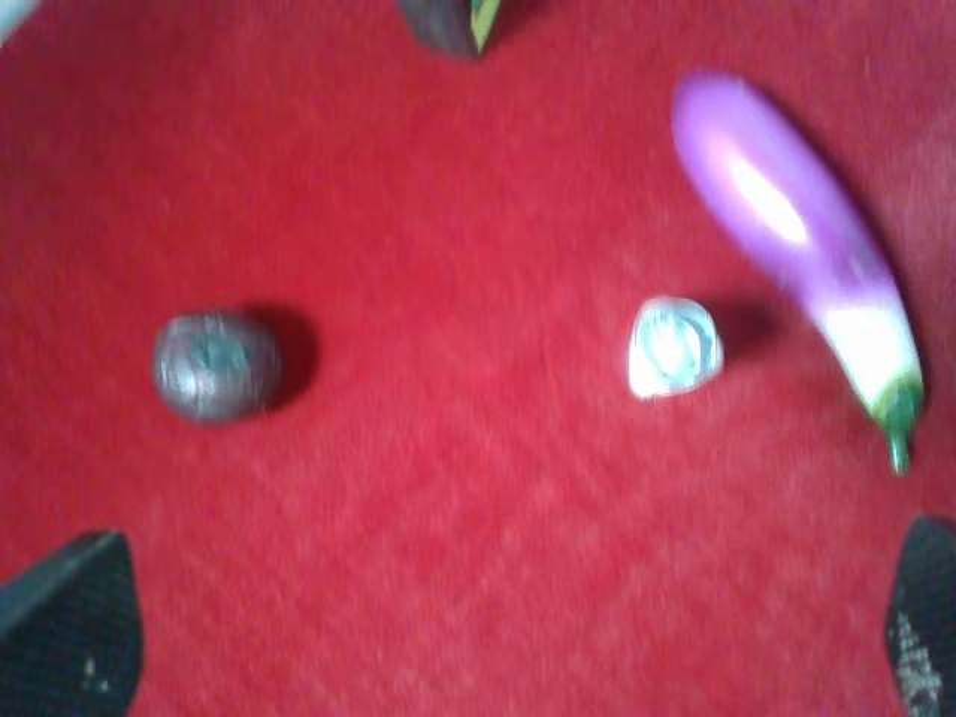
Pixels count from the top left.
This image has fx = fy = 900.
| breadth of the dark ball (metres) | 0.06 |
